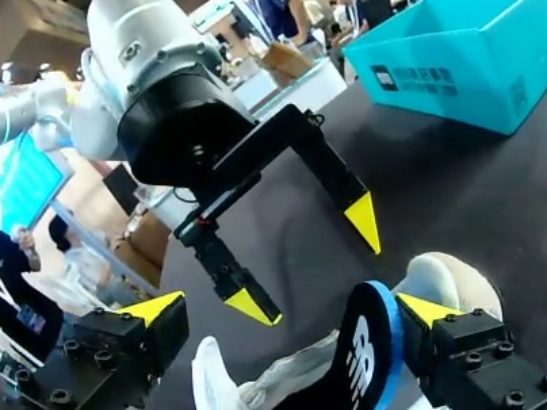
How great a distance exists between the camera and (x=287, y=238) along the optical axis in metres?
0.431

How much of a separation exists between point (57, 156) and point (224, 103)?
1399 millimetres

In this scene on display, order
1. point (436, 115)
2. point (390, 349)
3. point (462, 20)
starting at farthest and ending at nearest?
1. point (462, 20)
2. point (436, 115)
3. point (390, 349)

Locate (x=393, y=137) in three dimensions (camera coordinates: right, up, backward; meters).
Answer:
(0.198, 0.112, -0.434)

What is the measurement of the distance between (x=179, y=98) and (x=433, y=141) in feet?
1.182

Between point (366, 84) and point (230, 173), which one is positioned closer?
point (230, 173)

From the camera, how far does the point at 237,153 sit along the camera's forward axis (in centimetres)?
18.4

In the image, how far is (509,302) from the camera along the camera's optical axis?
157 millimetres

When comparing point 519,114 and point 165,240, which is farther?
point 165,240

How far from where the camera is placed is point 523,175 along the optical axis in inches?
8.43

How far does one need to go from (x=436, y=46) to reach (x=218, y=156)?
0.307 m

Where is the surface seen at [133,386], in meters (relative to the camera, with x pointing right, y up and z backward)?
(-0.043, -0.055, -0.065)

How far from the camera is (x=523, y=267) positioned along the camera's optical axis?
0.165 metres

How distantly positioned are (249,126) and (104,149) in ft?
0.671

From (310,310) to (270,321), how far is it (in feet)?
0.399

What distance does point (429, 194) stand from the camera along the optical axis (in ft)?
0.983

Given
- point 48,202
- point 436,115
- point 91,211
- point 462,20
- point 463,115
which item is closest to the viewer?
point 463,115

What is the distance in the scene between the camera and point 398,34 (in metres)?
0.517

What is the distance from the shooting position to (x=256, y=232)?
1.667 ft

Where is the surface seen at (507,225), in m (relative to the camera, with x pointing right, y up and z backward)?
(0.217, -0.022, -0.200)

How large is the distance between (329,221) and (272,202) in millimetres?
178

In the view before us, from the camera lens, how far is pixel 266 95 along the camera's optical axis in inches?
51.40

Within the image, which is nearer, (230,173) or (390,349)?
(390,349)
